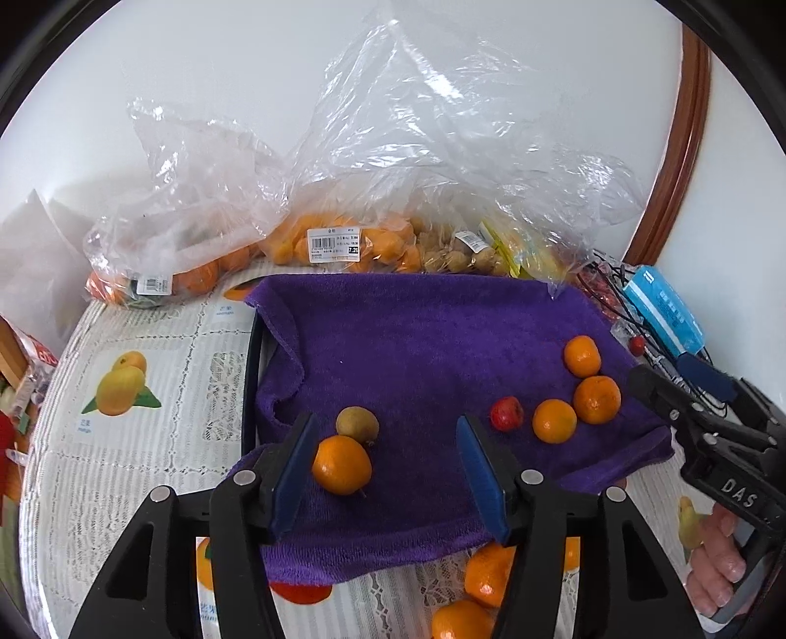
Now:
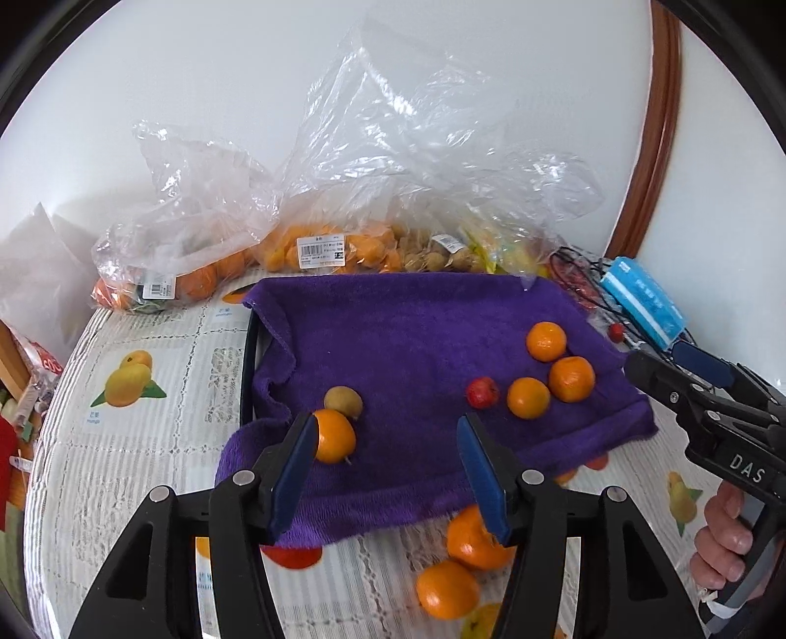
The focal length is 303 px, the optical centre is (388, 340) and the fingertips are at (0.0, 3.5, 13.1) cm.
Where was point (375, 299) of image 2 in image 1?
[392, 302]
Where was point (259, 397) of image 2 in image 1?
[263, 417]
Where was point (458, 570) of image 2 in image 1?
[474, 608]
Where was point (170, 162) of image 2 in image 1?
[166, 145]
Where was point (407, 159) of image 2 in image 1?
[444, 149]
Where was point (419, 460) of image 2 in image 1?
[439, 493]
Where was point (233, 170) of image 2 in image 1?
[237, 153]
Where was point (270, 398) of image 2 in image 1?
[276, 420]
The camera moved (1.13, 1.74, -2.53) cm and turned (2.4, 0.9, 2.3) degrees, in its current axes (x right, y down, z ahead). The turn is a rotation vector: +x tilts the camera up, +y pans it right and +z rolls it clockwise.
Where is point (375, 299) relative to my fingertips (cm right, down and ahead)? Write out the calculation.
Same point in image 1: (392, 302)
Lens distortion: small
Corrected for the turn = (392, 302) rotated by (-2.4, -0.9, -2.3) degrees = (386, 315)
Shift in y = 315 - 299 = 16 px
Pixels from centre = 315 - 340 = -25 px
Depth = (focal length * move down - pixels from centre * move ahead) / shift = (303 * 1.74 - (-25) * (-2.53)) / 16 = (527.22 - 63.25) / 16 = 463.97 / 16 = 29.0 cm
Right of the camera = (x - centre x) * depth / focal length = (375 - 388) * 29.0 / 303 = -1.2 cm
Down from the camera = (y - centre y) * depth / focal length = (299 - 340) * 29.0 / 303 = -3.9 cm
Offset = (right, down, depth) - fingertips = (-1.2, -3.9, 29.0) - (0.0, 3.5, 13.1) = (-1.2, -7.4, 15.9) cm
Would the fingertips close on that exact spot? no
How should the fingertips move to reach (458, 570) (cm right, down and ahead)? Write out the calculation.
Same point in image 1: (474, 608)
Lens distortion: too large to triangulate
Depth by eye: about 12.0 cm
Right of the camera: about 3.7 cm
Down from the camera: about 11.9 cm
Offset = (right, down, depth) - fingertips = (3.7, 11.9, 12.0) - (0.0, 3.5, 13.1) = (3.7, 8.4, -1.1) cm
Would the fingertips close on that exact spot? no
